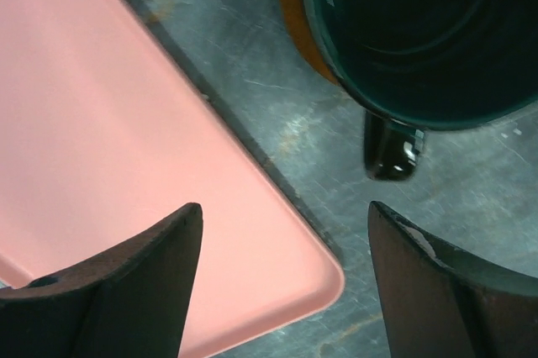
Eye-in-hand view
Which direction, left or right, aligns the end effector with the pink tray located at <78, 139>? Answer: left
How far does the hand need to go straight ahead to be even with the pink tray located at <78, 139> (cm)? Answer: 7.4
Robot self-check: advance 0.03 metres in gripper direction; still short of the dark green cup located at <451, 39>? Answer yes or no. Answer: Yes
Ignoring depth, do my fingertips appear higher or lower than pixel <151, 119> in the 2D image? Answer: Lower
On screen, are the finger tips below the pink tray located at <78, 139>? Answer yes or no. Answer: Yes
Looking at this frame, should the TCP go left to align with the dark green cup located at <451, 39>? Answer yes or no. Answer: No
